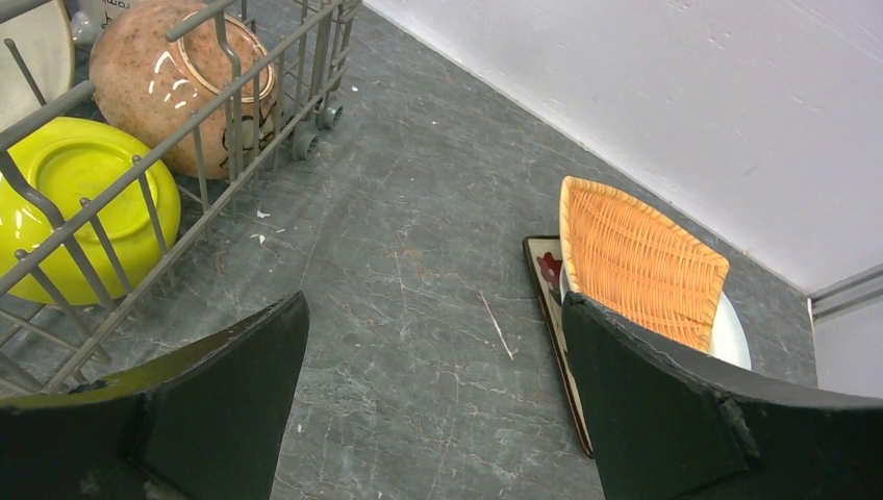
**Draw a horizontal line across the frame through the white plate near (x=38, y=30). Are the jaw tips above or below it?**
below

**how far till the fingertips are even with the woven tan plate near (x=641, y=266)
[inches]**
7

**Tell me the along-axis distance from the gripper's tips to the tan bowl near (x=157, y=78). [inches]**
7

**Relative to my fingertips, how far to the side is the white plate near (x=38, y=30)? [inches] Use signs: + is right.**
-10

